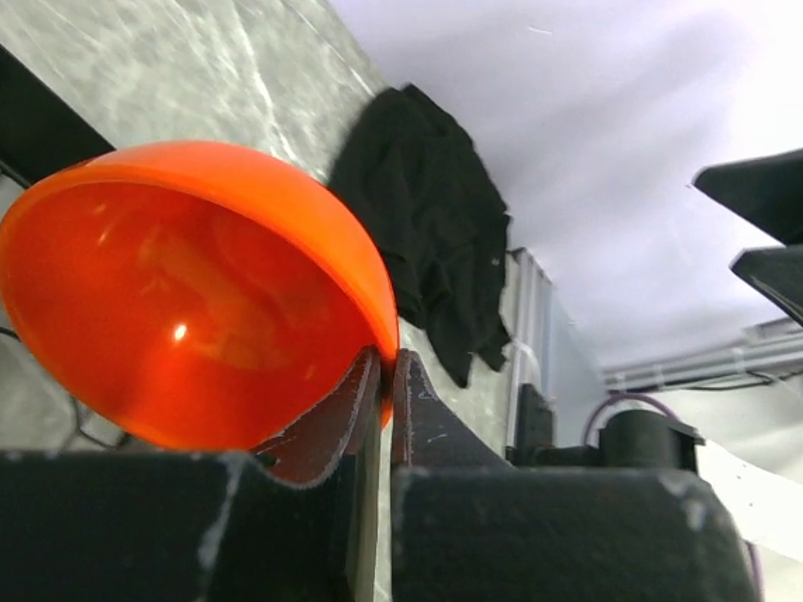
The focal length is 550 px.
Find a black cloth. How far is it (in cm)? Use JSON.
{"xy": [409, 171], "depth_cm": 46.9}
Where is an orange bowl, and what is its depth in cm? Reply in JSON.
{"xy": [190, 284], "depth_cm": 19.4}
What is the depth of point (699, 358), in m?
0.784
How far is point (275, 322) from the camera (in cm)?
20.2
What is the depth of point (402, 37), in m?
0.519
